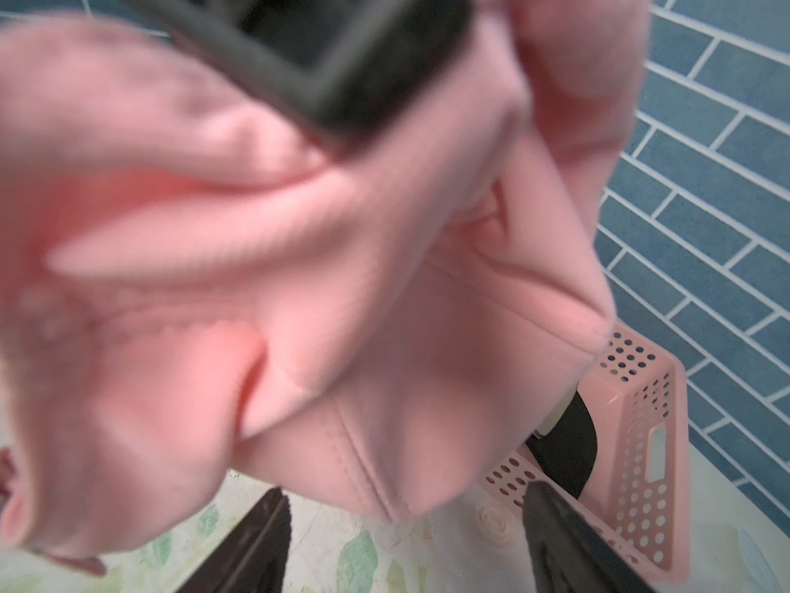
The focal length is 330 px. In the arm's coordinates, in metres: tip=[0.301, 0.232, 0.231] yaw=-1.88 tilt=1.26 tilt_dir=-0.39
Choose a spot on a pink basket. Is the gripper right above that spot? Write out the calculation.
Pink basket: pixel (633, 503)
Going straight down, the gripper lands: below the image
Gap right in the image ≈ 0.288 m
Gap up in the image ≈ 0.076 m
Image right, in the arm's axes = (cos(yaw), sin(yaw)) = (cos(-1.88), sin(-1.88)) = (-0.304, -0.953)
Image up, in the arm's axes = (-sin(yaw), cos(yaw)) = (0.953, -0.304)
Move = gap right * image right + gap up * image up = 0.288 * (-0.304, -0.953) + 0.076 * (0.953, -0.304) = (-0.015, -0.298) m
New position = tip + move = (0.301, 0.232) + (-0.015, -0.298) = (0.286, -0.066) m
Length of the move = sqrt((-0.015)^2 + (-0.298)^2) = 0.298 m
Lined up (within 0.02 m)? 0.298 >= 0.02, so no
